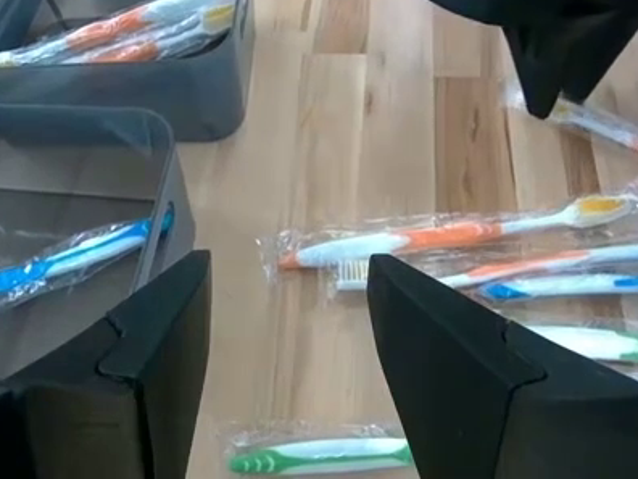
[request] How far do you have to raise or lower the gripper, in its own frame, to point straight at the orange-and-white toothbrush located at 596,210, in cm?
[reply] down: 4.6
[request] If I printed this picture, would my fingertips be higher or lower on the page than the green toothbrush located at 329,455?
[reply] higher
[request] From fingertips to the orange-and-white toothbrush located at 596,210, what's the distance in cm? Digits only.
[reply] 23.6
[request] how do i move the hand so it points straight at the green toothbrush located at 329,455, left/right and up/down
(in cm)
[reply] right: 2.5, down: 13.8
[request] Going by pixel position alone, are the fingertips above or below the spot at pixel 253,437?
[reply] above
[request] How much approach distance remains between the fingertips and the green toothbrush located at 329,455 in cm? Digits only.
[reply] 8.6
